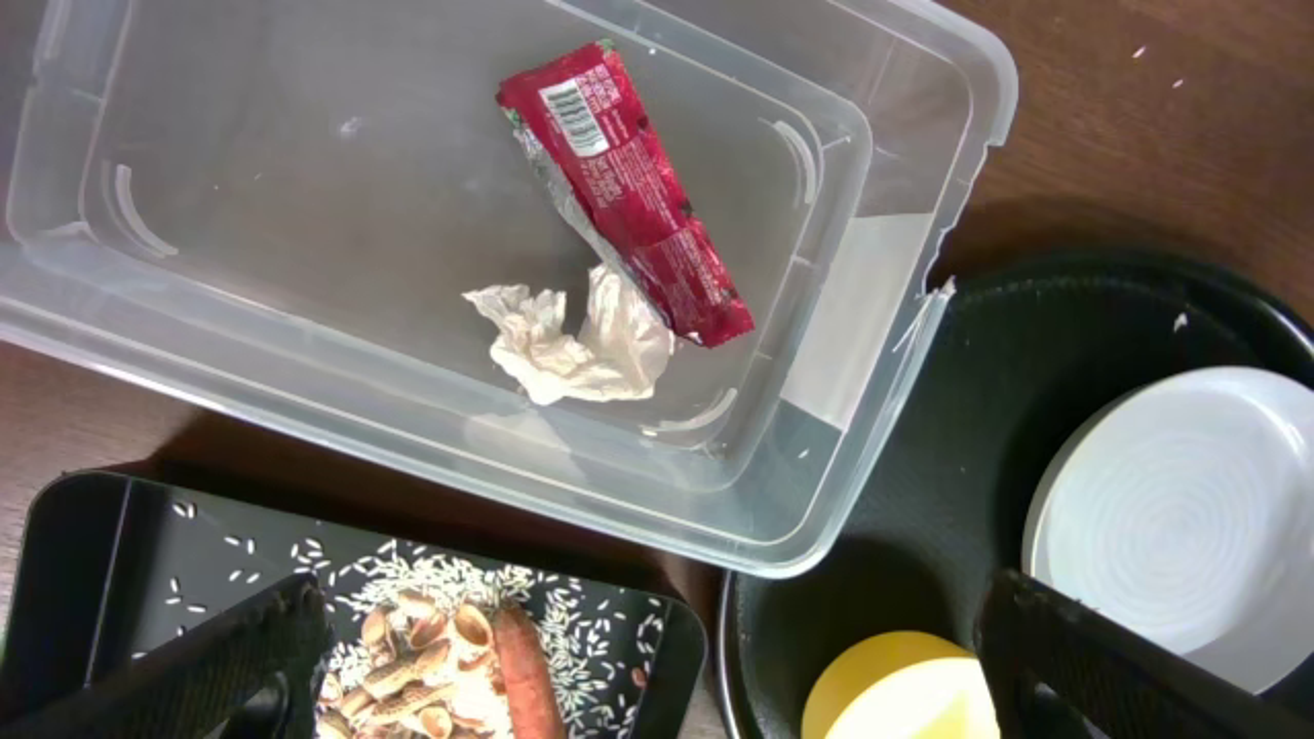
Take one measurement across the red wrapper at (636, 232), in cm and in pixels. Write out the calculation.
True size ≈ 12.8 cm
Edges: (550, 63), (692, 341)
Size in the image = √((692 - 550)² + (341 - 63)²) = 312 px
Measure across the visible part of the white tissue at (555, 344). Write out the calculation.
True size ≈ 7.4 cm
Edges: (491, 357), (664, 324)
Size in the image = √((664 - 491)² + (357 - 324)²) = 176 px
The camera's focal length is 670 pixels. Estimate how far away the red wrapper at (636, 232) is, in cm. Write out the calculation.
Distance = focal length · true size / size in the image = 670 · 12.8 / 312 = 27.5 cm
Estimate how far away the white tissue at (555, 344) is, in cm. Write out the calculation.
Distance = focal length · true size / size in the image = 670 · 7.4 / 176 = 28.2 cm
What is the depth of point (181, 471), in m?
0.292
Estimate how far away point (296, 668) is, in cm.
8.7
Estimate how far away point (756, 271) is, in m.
0.309
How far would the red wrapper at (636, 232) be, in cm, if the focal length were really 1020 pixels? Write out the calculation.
Distance = focal length · true size / size in the image = 1020 · 12.8 / 312 = 41.8 cm
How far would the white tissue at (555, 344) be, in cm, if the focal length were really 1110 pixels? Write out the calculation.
Distance = focal length · true size / size in the image = 1110 · 7.4 / 176 = 46.7 cm
